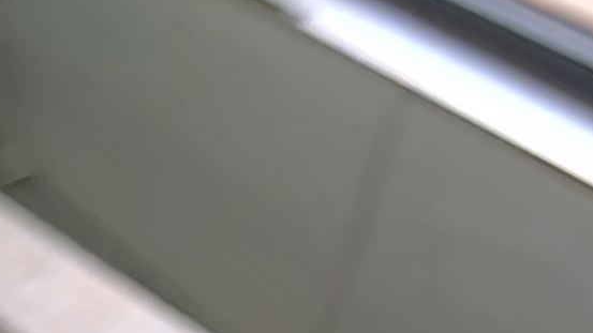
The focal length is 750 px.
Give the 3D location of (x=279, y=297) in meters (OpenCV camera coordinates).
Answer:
(-0.048, 0.356, 2.050)

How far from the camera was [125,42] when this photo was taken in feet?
5.82

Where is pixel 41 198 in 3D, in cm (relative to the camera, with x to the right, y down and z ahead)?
(-65.7, 7.8, 187.5)

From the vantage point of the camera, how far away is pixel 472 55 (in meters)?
1.92

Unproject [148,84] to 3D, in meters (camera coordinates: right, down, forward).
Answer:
(-0.362, -0.202, 1.839)

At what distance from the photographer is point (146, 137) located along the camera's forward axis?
1901mm

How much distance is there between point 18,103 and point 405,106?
0.95m

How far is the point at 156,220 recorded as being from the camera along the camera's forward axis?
6.460ft

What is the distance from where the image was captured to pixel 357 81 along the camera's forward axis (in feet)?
6.40

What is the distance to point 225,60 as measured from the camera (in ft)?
6.11

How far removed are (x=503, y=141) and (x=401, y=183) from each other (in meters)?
0.26

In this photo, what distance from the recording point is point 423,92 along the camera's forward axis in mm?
1973

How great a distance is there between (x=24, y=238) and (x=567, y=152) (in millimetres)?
1403

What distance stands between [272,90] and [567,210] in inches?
29.93

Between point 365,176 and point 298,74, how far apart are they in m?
0.30

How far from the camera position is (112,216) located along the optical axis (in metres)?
1.93

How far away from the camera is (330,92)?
1950 millimetres

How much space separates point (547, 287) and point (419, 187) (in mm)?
389
